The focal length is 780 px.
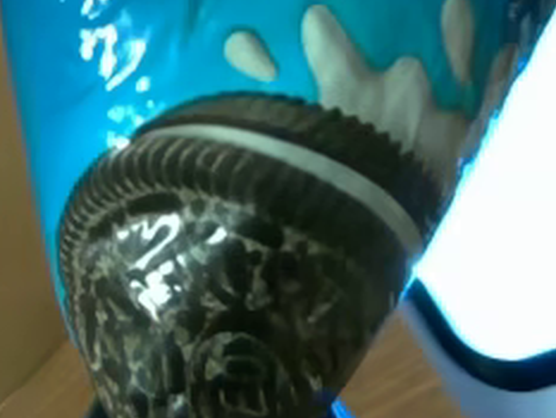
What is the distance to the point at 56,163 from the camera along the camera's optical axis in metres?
0.072

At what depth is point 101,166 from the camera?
0.228 feet

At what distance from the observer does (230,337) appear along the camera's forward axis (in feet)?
0.221

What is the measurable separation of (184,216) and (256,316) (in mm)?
10

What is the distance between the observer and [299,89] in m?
0.066

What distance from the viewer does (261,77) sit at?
0.066 metres

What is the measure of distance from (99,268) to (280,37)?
0.087 feet

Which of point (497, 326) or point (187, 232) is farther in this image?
point (497, 326)

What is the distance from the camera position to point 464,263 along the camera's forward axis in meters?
0.159

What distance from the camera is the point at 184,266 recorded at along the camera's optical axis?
67 mm

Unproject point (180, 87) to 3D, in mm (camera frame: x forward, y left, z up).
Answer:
(67, 9, 11)

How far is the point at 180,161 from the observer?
0.067 meters

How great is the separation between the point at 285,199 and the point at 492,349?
0.351ft

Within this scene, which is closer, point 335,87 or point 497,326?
point 335,87

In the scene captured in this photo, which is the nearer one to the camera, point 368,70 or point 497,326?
point 368,70

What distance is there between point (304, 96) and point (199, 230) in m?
0.015

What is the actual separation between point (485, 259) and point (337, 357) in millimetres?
91

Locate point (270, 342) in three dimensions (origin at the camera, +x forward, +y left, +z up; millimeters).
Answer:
(68, 1, -11)

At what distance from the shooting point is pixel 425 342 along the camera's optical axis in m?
0.173

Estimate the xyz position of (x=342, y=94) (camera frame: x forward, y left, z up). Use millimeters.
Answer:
(67, -5, 10)
